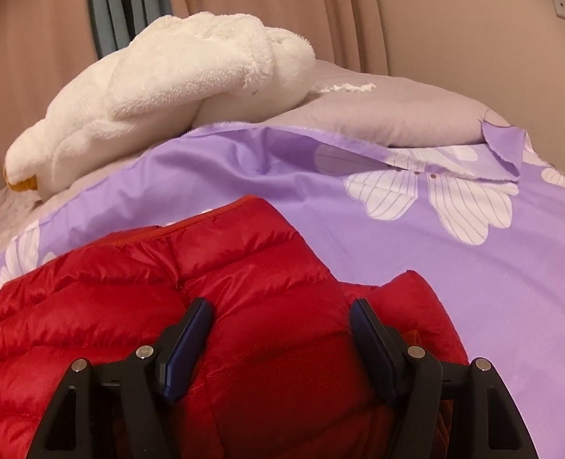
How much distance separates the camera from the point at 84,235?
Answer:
Approx. 205 millimeters
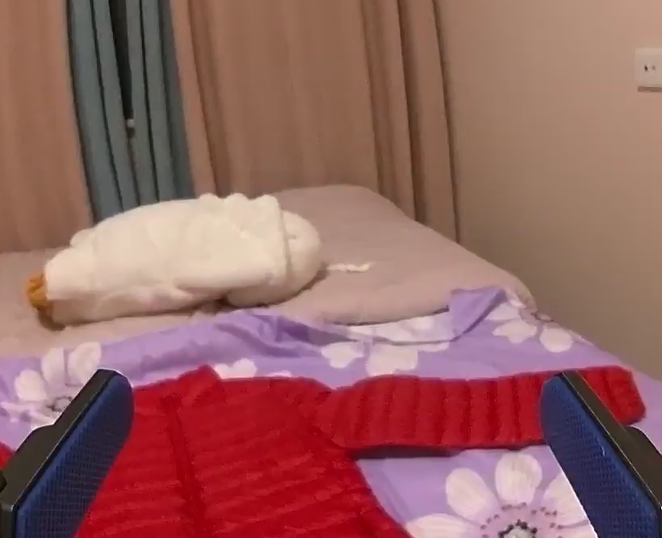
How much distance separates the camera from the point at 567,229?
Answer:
Approx. 1221 millimeters
